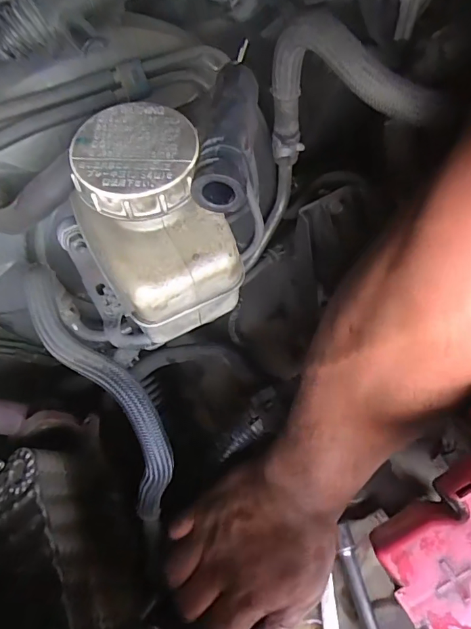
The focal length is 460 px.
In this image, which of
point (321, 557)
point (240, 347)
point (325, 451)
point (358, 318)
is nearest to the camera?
point (358, 318)

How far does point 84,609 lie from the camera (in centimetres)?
35.6

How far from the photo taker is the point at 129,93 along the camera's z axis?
26.1 centimetres

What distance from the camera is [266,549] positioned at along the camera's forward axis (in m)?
0.307

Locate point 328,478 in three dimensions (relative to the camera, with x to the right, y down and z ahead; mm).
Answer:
(58, 103, 289)

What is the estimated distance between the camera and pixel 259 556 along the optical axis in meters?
0.306

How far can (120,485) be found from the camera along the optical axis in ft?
1.398

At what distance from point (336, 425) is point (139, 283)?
142 mm

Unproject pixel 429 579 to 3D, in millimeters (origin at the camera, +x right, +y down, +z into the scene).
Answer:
(76, 104, 181)

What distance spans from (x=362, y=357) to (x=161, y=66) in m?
0.196

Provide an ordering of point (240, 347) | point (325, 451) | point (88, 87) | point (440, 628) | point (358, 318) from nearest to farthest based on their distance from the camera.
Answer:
1. point (440, 628)
2. point (358, 318)
3. point (88, 87)
4. point (325, 451)
5. point (240, 347)

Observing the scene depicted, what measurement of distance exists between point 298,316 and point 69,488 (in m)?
0.268

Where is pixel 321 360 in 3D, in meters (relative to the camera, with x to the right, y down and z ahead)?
(0.049, 0.026, 0.259)

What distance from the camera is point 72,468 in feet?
1.446

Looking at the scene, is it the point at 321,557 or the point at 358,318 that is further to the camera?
the point at 321,557

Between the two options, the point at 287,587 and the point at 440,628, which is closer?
the point at 440,628

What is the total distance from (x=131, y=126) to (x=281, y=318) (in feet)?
0.928

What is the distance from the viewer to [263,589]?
30.1 centimetres

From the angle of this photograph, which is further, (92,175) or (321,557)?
(321,557)

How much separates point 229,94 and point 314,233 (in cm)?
21.3

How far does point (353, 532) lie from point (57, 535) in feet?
0.796

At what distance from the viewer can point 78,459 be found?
17.53 inches

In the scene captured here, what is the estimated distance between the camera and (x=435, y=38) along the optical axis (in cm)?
25.4
